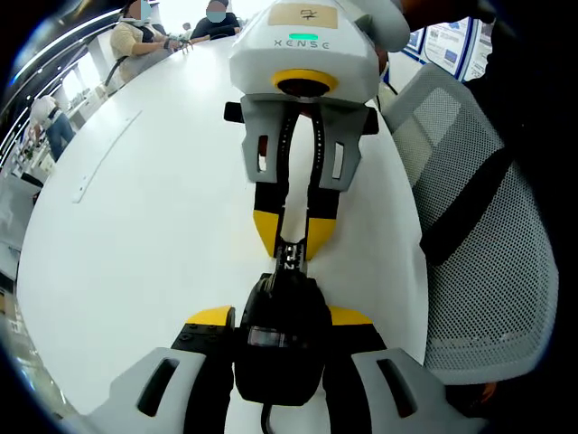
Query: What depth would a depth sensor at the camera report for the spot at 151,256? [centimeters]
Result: 17.8 centimetres or so.
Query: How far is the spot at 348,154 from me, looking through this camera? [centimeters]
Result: The spot at 348,154 sits about 12.2 centimetres away.
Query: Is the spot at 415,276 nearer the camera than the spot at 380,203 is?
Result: Yes
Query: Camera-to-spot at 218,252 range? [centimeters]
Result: Estimated at 18.3 centimetres.
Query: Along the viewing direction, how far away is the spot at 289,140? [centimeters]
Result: It's roughly 13.5 centimetres from the lens.
